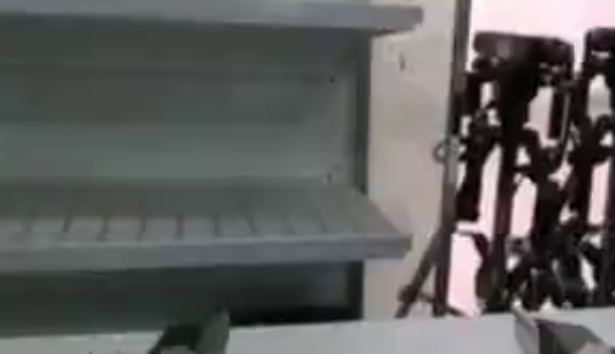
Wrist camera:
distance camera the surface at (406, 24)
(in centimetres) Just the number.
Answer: 108.5
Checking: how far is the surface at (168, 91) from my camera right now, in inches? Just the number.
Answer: 54.0
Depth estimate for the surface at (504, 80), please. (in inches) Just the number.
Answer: 50.6
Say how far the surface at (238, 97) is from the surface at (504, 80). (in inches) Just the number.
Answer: 20.1
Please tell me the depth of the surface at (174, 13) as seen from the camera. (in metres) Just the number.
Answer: 0.998
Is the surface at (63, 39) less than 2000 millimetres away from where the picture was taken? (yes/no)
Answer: Yes
